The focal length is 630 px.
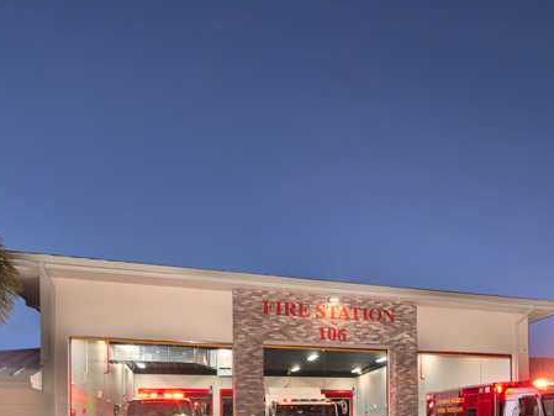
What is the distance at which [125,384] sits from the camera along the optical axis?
2880 centimetres

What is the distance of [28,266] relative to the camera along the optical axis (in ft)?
56.3

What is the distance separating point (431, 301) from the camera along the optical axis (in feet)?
63.8

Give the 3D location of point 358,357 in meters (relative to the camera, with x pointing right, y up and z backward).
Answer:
(3.26, -5.95, -24.14)

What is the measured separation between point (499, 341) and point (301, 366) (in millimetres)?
10066

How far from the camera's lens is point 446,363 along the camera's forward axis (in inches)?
961

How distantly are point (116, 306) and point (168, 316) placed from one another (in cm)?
133

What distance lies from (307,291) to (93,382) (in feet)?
27.4

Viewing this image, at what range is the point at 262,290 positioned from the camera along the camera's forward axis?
60.5 feet

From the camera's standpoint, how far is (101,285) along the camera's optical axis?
17.6m

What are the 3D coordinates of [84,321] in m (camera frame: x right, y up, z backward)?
(-4.83, -3.09, -17.31)

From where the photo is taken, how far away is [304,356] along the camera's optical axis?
24030 millimetres

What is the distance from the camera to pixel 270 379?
3022 centimetres

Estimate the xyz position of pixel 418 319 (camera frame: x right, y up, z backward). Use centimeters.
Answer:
(459, -361, -1952)

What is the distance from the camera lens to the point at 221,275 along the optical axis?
59.1 ft

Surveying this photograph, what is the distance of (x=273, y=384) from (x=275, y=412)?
10.3 meters

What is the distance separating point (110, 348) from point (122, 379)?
532 cm
